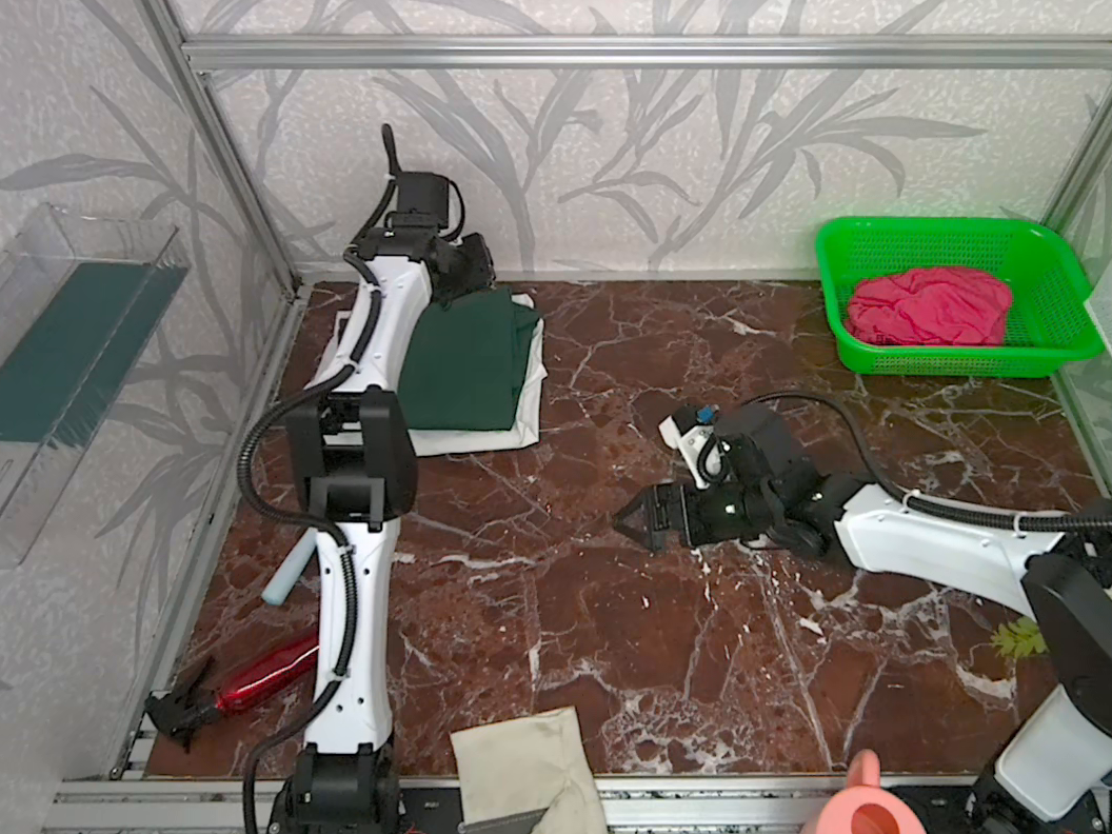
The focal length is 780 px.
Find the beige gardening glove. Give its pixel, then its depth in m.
(528, 788), 0.769 m
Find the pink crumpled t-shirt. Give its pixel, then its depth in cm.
(948, 306), 113.1 cm
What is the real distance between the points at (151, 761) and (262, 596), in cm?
18.3
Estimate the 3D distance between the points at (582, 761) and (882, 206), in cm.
87.9
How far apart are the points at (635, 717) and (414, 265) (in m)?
0.527
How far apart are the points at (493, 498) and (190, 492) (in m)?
0.403
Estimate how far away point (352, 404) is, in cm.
68.0
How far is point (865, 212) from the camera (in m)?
1.204
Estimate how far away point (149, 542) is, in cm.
93.4
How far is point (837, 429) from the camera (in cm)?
106.5
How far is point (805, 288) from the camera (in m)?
1.243
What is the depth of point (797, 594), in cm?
91.2
